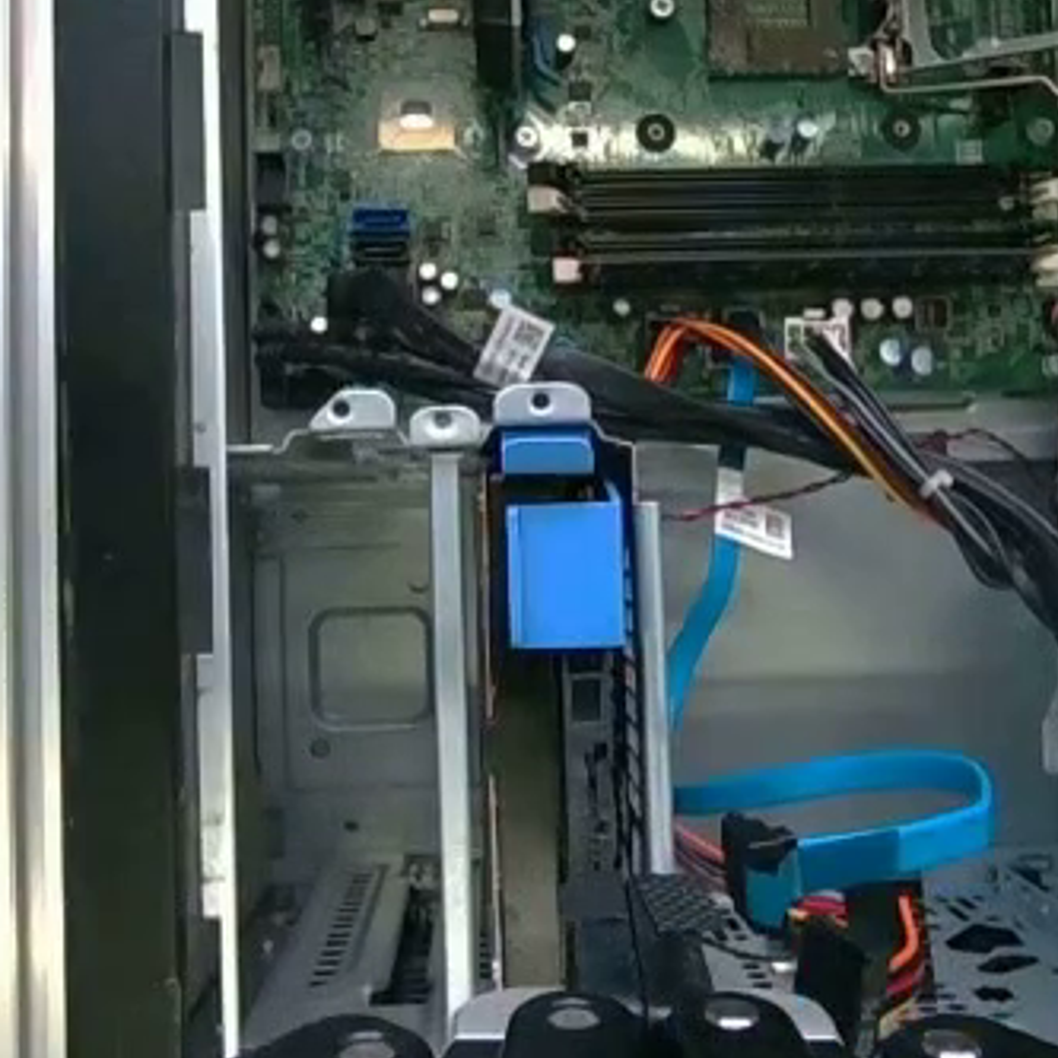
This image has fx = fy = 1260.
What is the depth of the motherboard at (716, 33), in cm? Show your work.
Actual span: about 23.7 cm
Edge pixels: (255, 33), (1046, 33)
Span in the image = 1046 - 255 = 791 px
Depth = focal length * actual span / span in the image = 1260 * 23.7 / 791 = 37.8 cm
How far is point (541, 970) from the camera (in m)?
0.23
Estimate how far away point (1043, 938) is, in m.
0.33
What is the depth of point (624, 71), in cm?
37.8
